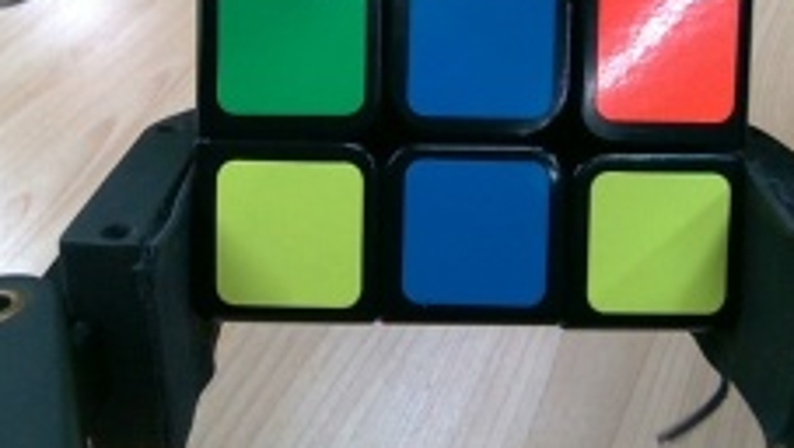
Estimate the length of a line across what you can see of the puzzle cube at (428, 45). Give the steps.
Real span: about 6.0 cm
Edges: (201, 36), (746, 59)
Span in pixels = sqrt((746 - 201)^2 + (59 - 36)^2) = 545 px
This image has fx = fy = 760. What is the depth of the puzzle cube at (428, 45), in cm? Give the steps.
Distance = focal length * real span / span in pixels = 760 * 6.0 / 545 = 8.4 cm
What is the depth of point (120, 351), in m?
0.074
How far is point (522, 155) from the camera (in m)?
0.084
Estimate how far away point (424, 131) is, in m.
0.084
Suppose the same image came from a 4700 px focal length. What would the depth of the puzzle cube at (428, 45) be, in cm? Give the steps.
Distance = focal length * real span / span in pixels = 4700 * 6.0 / 545 = 51.7 cm
